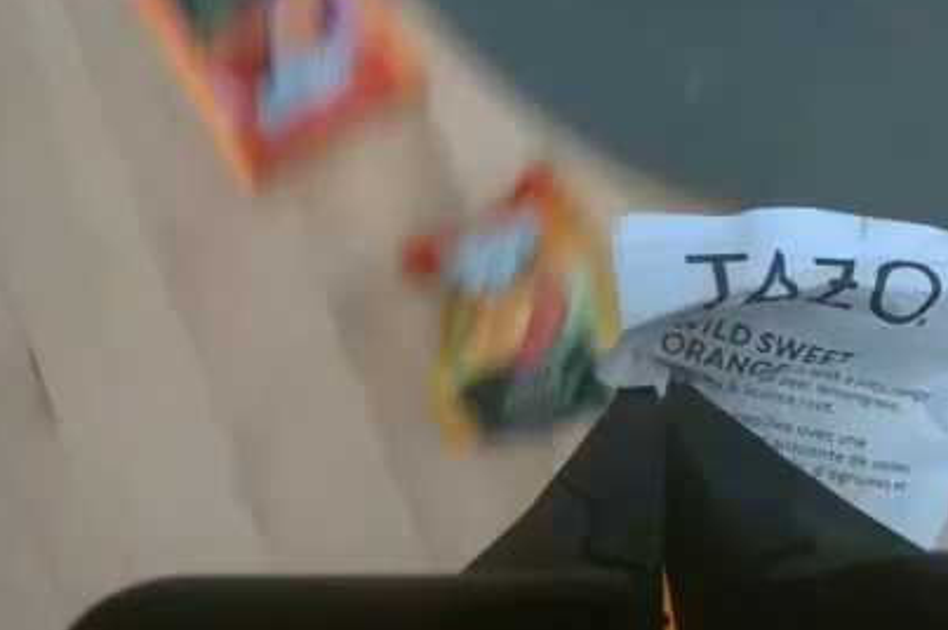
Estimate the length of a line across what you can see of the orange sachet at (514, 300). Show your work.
True size ≈ 6.5 cm
Endpoints: (496, 208), (540, 429)
Size in the image = sqrt((540 - 496)^2 + (429 - 208)^2) = 225 px
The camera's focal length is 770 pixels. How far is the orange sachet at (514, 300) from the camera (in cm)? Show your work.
Depth = focal length * true size / size in the image = 770 * 6.5 / 225 = 22.2 cm
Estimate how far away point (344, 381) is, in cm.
22.9
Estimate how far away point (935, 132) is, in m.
0.22
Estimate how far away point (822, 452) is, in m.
0.11
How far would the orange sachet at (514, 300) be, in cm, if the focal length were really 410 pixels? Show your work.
Depth = focal length * true size / size in the image = 410 * 6.5 / 225 = 11.8 cm
